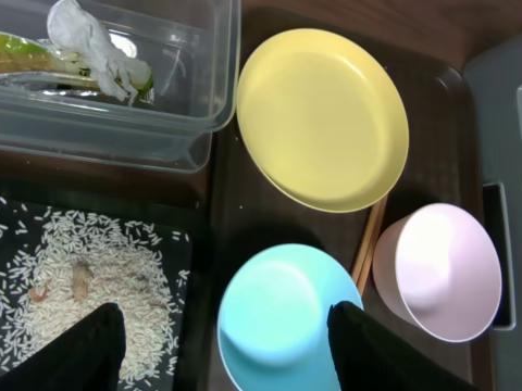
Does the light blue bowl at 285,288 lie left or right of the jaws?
Right.
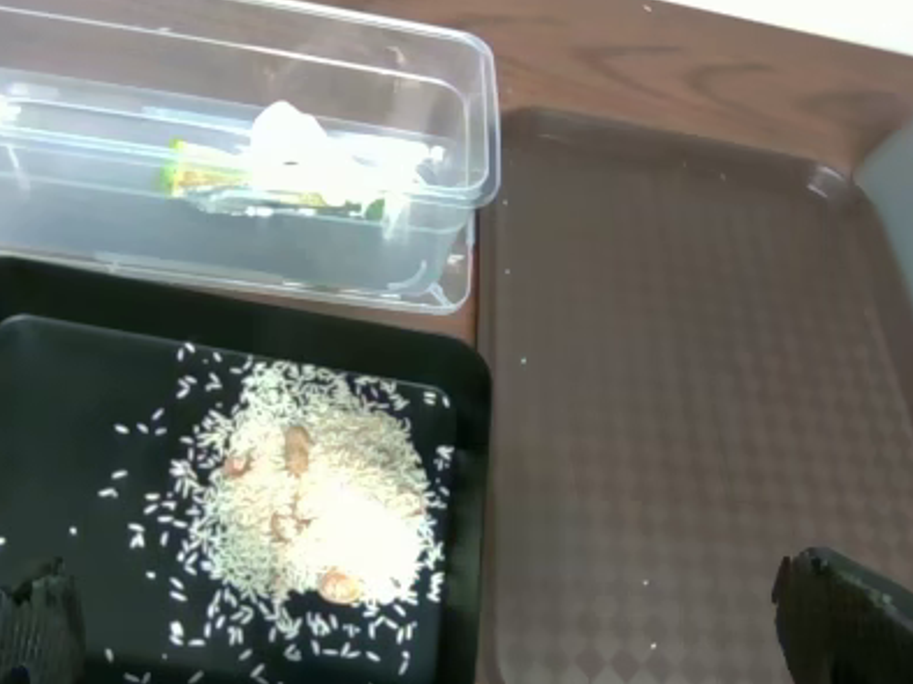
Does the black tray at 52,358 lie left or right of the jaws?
Left.
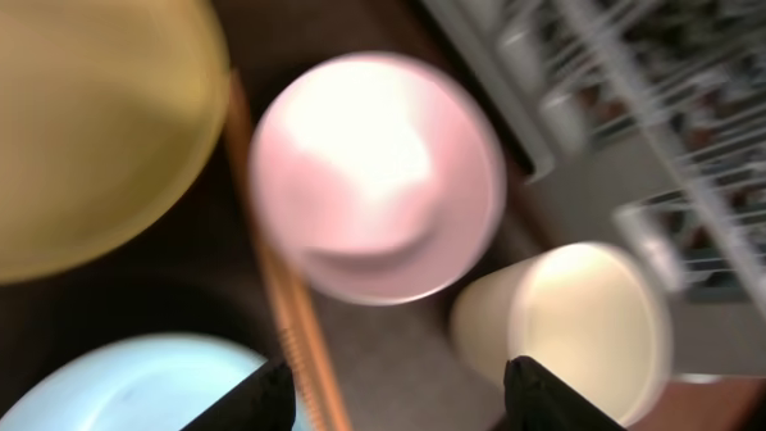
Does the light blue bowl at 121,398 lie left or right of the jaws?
Left.
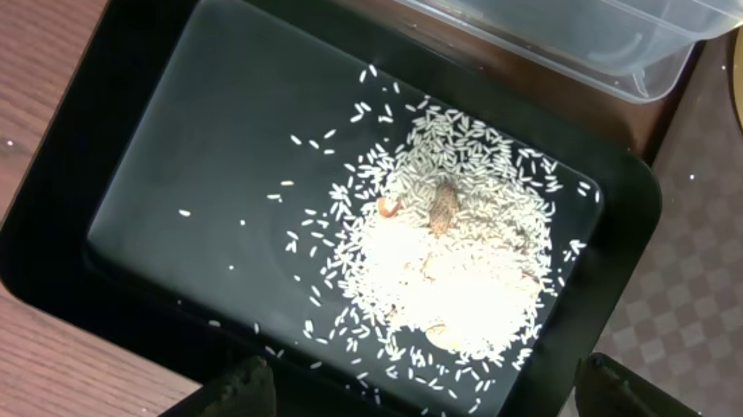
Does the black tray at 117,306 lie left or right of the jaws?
Left.
